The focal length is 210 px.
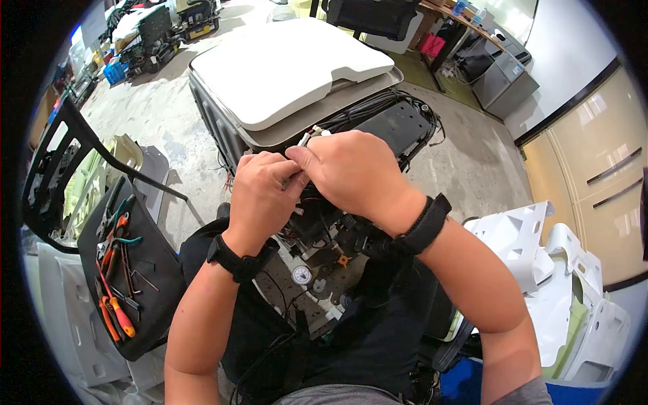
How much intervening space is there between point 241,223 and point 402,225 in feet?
0.519

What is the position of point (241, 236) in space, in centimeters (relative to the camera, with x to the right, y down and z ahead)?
(-10.1, 2.3, 19.9)

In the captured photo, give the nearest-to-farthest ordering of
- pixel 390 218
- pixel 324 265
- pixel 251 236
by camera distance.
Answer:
pixel 390 218, pixel 251 236, pixel 324 265

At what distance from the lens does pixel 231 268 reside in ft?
2.426

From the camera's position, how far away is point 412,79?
137.6cm

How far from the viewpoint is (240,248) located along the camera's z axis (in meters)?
0.200

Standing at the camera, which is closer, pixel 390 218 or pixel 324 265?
pixel 390 218

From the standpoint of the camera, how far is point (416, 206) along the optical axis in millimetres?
179

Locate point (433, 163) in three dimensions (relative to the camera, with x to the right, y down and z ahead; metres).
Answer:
(0.563, -0.296, 1.133)

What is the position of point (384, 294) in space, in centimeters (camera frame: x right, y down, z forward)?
(16.0, 28.9, 68.9)

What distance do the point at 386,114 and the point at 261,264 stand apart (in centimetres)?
70.5

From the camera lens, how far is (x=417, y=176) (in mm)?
1066

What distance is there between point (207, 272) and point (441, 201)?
25.2cm

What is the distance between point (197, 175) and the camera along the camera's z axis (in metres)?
0.809

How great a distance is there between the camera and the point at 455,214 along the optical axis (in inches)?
42.08

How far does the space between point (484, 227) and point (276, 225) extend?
97.9 cm

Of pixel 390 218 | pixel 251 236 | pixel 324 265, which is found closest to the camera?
pixel 390 218

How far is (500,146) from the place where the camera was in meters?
1.506

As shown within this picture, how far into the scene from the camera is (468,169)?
3.984 feet

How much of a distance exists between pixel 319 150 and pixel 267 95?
165mm

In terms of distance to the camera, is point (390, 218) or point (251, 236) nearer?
point (390, 218)

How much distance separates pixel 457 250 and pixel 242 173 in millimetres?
228
